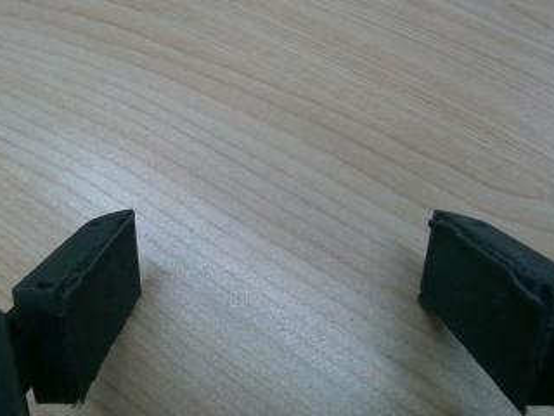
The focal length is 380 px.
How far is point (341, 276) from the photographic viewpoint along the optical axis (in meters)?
0.11

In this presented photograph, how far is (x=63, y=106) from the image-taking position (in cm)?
13.1

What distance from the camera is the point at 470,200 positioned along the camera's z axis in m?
0.12

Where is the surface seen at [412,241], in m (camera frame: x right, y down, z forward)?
(0.040, 0.010, 0.116)

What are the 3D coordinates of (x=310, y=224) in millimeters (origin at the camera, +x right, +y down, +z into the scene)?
(10, 5, 117)

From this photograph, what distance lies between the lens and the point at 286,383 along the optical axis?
9.6 centimetres

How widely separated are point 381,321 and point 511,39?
13.4 cm

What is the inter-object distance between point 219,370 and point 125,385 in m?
0.02

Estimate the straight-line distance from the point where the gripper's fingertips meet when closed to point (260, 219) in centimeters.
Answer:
0.7

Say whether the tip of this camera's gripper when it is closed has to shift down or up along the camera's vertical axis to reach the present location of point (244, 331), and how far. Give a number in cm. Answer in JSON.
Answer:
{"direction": "down", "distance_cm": 2.7}

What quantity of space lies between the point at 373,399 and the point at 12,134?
14.0 centimetres

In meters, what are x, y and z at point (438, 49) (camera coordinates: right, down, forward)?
(0.065, -0.064, 0.156)

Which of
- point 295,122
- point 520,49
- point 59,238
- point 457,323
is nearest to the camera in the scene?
point 457,323

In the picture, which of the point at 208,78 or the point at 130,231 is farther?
the point at 208,78

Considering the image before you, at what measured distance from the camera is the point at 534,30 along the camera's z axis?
0.539ft

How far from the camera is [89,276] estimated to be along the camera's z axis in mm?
64

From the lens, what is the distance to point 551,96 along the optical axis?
0.15 metres

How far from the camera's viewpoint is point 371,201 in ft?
0.40

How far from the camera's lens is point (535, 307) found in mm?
63

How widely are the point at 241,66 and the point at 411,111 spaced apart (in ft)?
0.21

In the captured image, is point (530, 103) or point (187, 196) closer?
point (187, 196)

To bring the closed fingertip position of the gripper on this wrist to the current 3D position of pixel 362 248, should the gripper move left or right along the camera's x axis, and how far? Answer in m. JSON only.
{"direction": "right", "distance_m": 0.025}

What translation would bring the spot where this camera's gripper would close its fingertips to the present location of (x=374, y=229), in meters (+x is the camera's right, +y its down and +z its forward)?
(0.029, 0.000, 0.005)

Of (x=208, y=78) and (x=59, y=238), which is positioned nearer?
(x=59, y=238)

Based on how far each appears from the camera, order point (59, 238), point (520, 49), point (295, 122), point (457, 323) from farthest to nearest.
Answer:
1. point (520, 49)
2. point (295, 122)
3. point (59, 238)
4. point (457, 323)

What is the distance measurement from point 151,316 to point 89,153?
0.06 metres

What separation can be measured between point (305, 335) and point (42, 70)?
0.14 meters
